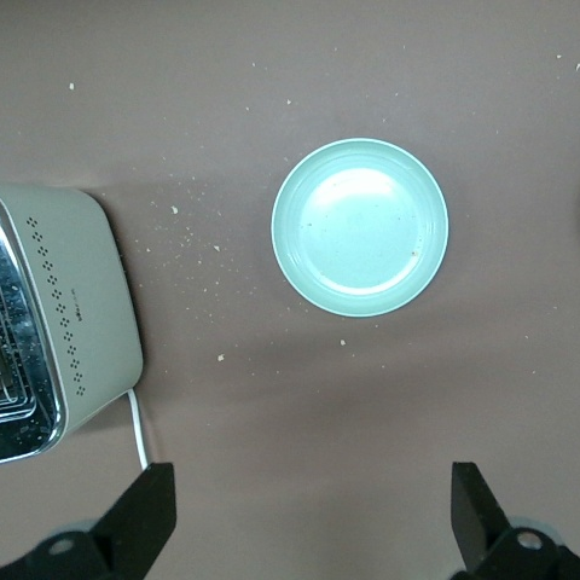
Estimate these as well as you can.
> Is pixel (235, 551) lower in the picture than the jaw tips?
yes
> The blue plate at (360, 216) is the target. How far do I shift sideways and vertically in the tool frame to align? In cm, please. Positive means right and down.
[+2.8, -11.9]
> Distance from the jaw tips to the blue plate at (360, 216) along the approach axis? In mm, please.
387
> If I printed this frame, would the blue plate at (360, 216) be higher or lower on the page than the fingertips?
higher
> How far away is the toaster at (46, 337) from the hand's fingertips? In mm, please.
338
